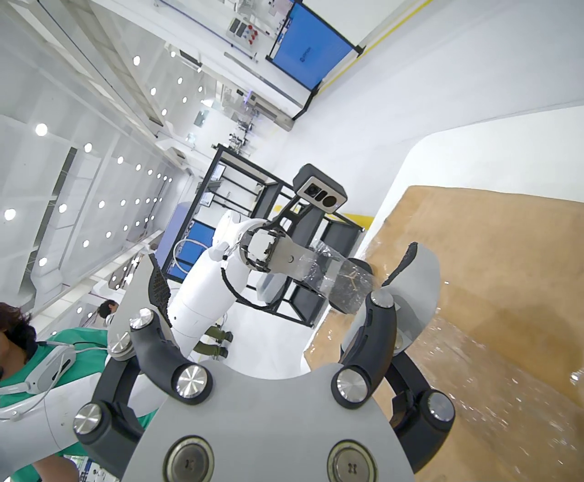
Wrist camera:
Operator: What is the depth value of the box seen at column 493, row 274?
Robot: 0.14m.
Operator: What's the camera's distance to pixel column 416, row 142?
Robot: I'd estimate 1.42m.
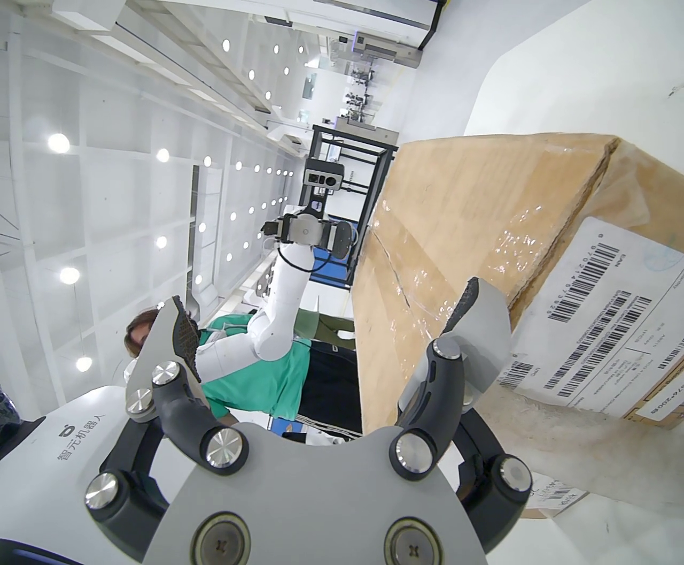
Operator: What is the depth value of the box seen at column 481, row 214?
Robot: 0.14m.
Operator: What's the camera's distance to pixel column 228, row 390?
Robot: I'd estimate 0.94m.
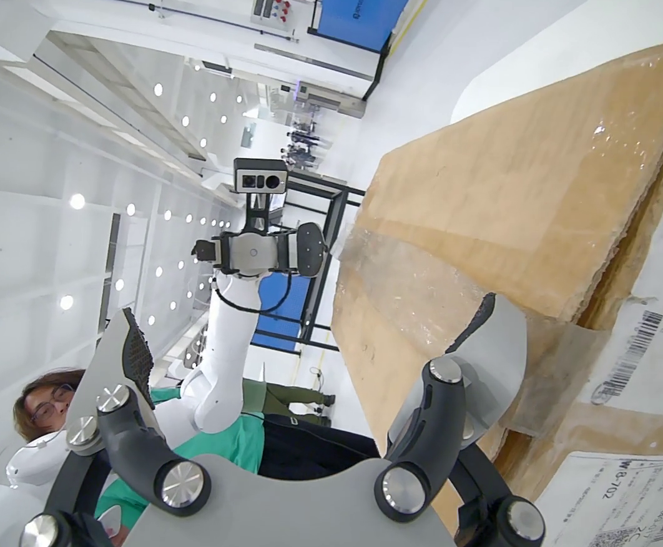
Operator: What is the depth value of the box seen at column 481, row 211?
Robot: 0.16m.
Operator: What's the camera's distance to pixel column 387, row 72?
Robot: I'd estimate 4.11m.
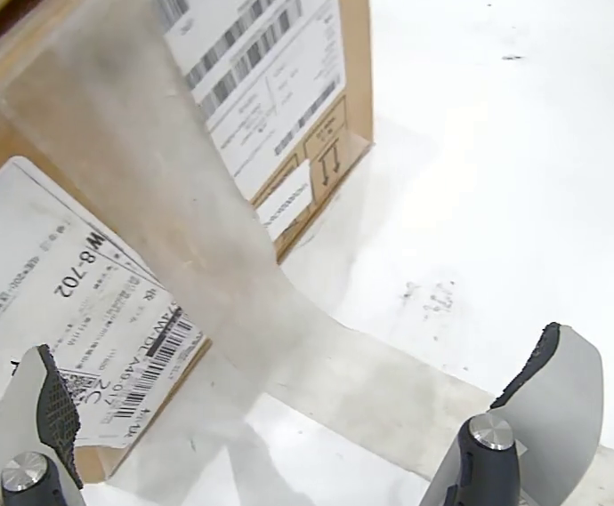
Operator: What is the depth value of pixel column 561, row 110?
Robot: 0.25m.
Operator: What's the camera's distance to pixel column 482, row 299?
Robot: I'd estimate 0.20m.
